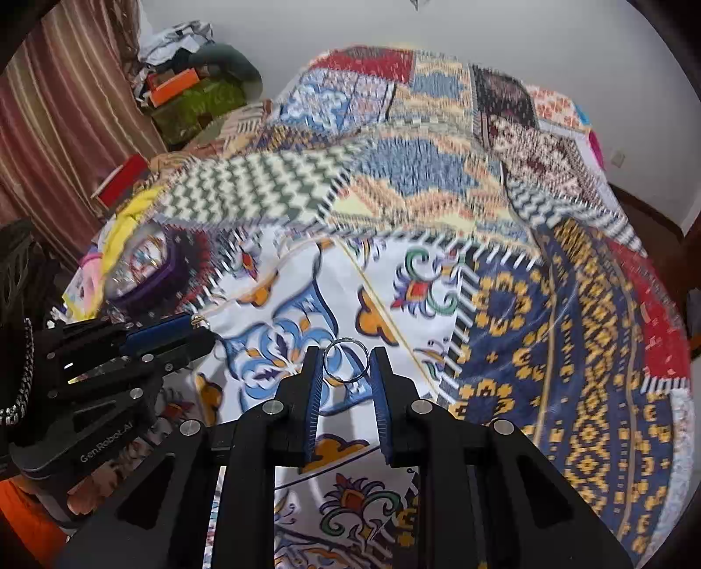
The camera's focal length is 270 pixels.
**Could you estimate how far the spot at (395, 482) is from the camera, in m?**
0.12 meters

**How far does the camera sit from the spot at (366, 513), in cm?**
11 centimeters

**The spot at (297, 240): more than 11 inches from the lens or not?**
no

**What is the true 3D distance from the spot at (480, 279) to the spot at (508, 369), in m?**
0.06 meters

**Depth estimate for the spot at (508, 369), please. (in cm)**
14 centimeters

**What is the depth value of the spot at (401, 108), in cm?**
42 centimeters

